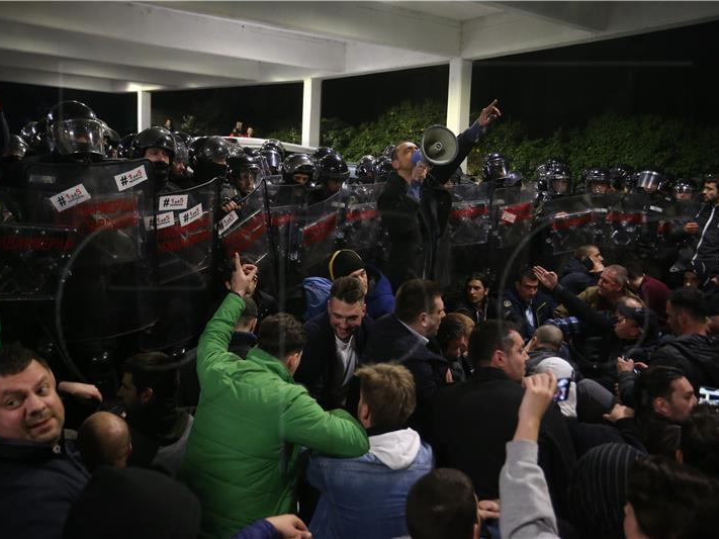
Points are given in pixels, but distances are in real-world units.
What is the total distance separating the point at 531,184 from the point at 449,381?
481cm

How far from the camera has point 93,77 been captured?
18260mm

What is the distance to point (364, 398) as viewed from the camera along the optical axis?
2854mm

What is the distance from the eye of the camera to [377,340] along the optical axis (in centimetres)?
377

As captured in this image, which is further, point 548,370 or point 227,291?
point 227,291

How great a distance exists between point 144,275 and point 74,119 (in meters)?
1.35

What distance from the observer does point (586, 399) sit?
149 inches

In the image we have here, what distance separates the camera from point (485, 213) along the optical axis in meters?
7.61

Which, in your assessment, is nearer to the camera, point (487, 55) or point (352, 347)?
point (352, 347)

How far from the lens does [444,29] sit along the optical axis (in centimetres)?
1233

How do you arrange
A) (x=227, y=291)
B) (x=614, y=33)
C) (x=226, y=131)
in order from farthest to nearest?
(x=226, y=131)
(x=614, y=33)
(x=227, y=291)

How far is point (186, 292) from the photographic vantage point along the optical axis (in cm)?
464

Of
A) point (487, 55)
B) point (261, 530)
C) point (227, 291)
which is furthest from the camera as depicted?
point (487, 55)

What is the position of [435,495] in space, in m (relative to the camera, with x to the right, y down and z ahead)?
(0.22, 0.66, 2.22)

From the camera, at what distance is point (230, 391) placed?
286 cm

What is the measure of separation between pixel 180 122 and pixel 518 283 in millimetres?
13827

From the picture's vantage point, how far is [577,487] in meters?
2.66

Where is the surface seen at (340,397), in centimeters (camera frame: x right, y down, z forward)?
(-10, 65, 388)

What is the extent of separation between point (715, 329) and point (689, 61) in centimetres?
900

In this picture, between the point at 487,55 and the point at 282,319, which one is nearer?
the point at 282,319

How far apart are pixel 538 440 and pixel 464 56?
10.7 metres

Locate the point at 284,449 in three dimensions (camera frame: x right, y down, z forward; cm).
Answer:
(-28, 68, 287)

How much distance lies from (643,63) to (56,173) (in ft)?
35.9
